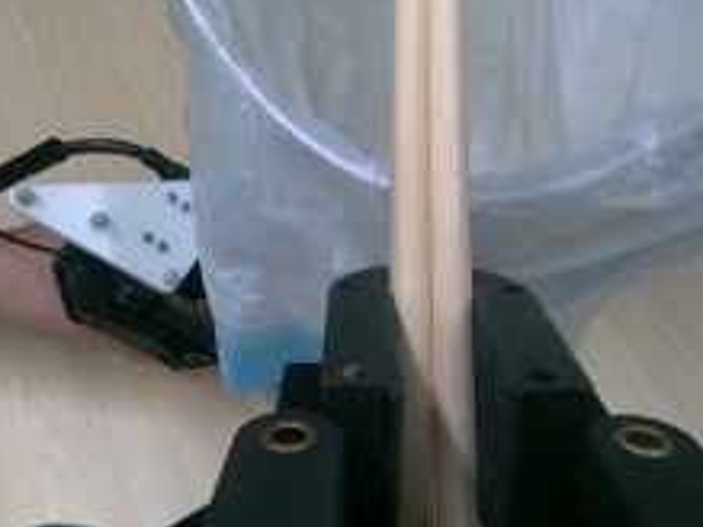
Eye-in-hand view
- How far off is the point at 592,98 from whoever took this picture in m? Digits only.
= 0.337
- The point at 669,329 — depth in m? Digits only.
= 0.425
- ok so the point at 598,220 and the point at 69,81, which one is further away from the camera in this shot
= point at 69,81
- Could you estimate how far the point at 553,232 is from the camera in m? Digits only.
= 0.195
- Would you say the point at 576,393 is behind the point at 52,17, depth-wise, from the camera's view? Reply YES or NO.
= NO
- If you stretched a string from the point at 592,98 straight to the point at 669,329, how long would it be in m? Digits only.
= 0.169
- Report the point-to-point distance between the point at 598,220 and the point at 576,393. Report lengths in m. Digits only.
= 0.131
- How distant is the point at 69,81 from the point at 553,232 in m? Digits only.
= 0.446
